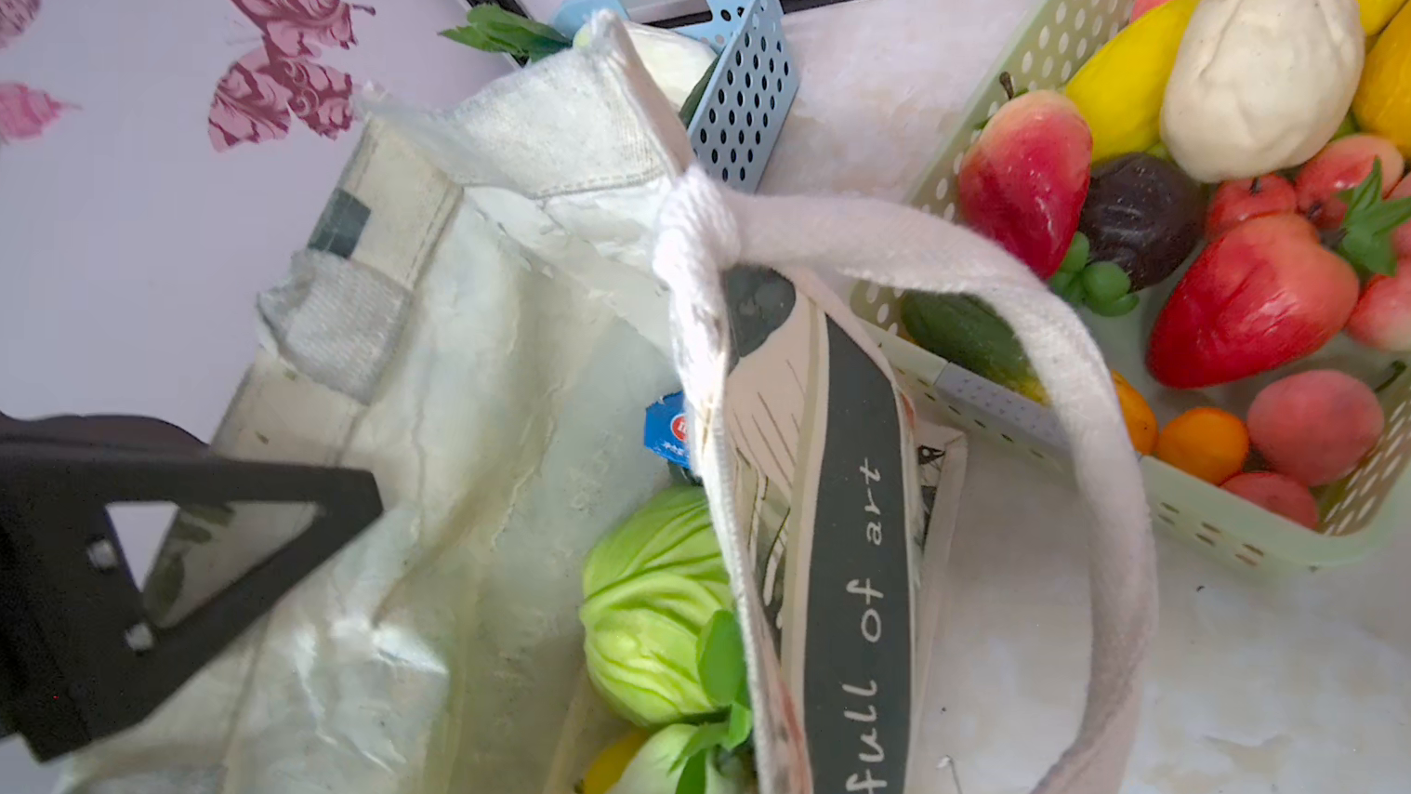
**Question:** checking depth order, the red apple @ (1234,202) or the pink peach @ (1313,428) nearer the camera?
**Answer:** the pink peach

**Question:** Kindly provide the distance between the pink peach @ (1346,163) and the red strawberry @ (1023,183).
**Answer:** ~5.3 inches

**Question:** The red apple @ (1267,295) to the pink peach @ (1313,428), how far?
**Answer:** ~2.0 inches

